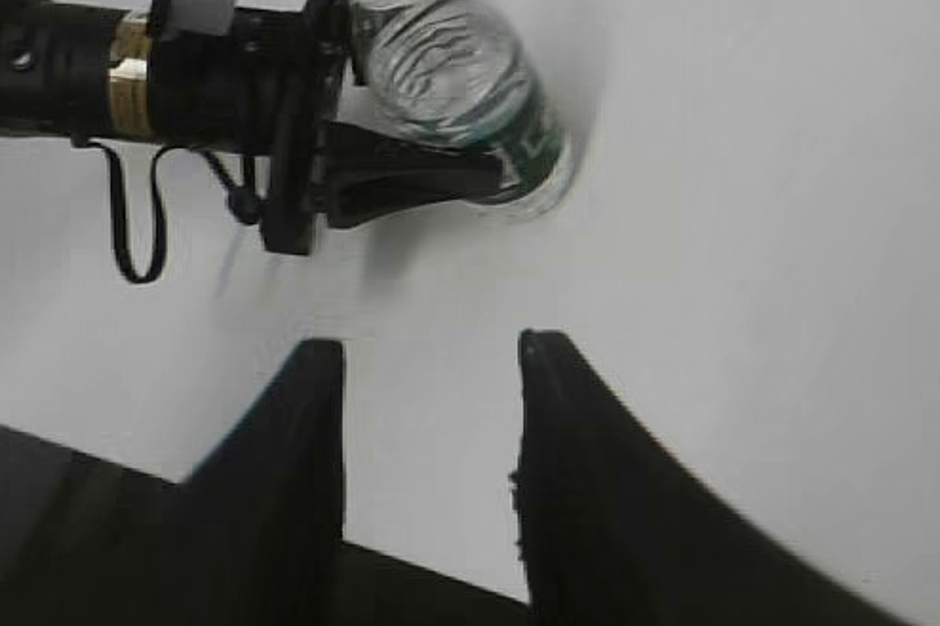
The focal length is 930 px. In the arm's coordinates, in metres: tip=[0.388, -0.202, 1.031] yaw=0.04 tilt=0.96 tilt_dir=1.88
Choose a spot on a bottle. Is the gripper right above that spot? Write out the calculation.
Bottle: pixel (465, 88)
Going straight down, the gripper lands at: (681, 597)
Offset right in the image ≈ -0.041 m
Offset up in the image ≈ 0.165 m
Image right, in the arm's axes = (cos(yaw), sin(yaw)) = (cos(0.04), sin(0.04)) = (0.999, 0.040)
Image up, in the arm's axes = (-sin(yaw), cos(yaw)) = (-0.040, 0.999)
Move = offset right * image right + offset up * image up = -0.041 * (0.999, 0.040) + 0.165 * (-0.040, 0.999) = (-0.048, 0.163) m
New position = tip + move = (0.388, -0.202) + (-0.048, 0.163) = (0.340, -0.039) m
Distance to move = sqrt((-0.048)^2 + 0.163^2) = 0.170 m
Lined up (within 0.02 m)? 0.170 >= 0.02, so no
